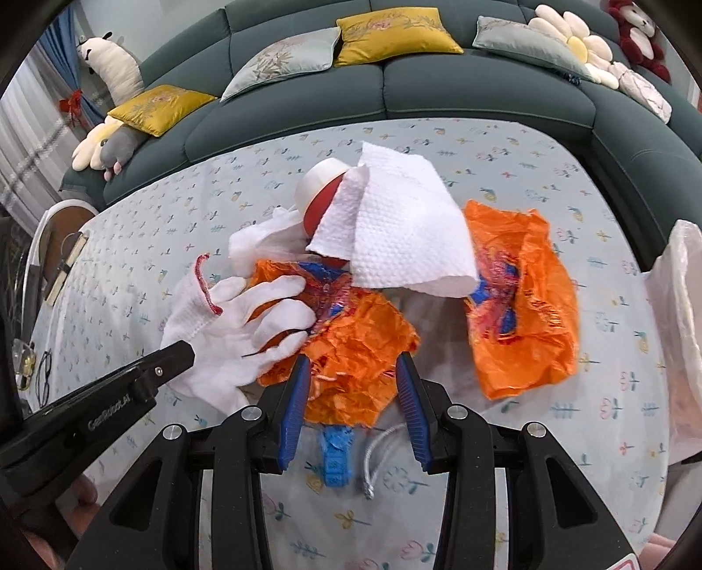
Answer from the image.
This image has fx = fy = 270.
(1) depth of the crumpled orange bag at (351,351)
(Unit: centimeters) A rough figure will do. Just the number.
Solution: 15
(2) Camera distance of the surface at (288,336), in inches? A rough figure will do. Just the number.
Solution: 6
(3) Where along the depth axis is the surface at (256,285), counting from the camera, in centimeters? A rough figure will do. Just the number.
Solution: 18
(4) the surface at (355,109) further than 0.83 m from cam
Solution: nope
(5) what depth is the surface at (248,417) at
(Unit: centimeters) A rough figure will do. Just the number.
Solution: 7
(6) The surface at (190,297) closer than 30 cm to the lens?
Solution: yep
